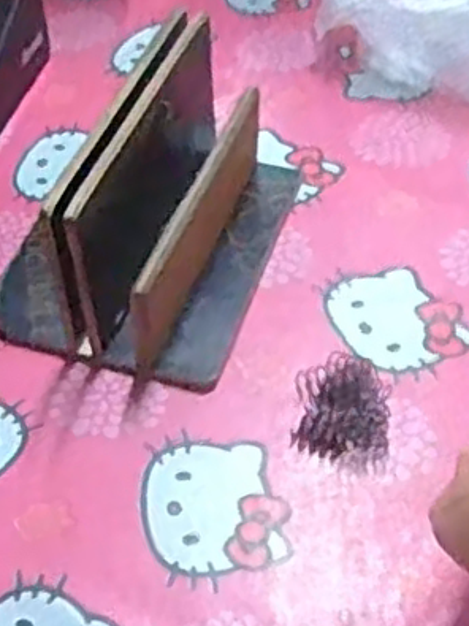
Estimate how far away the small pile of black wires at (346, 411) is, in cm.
52.3
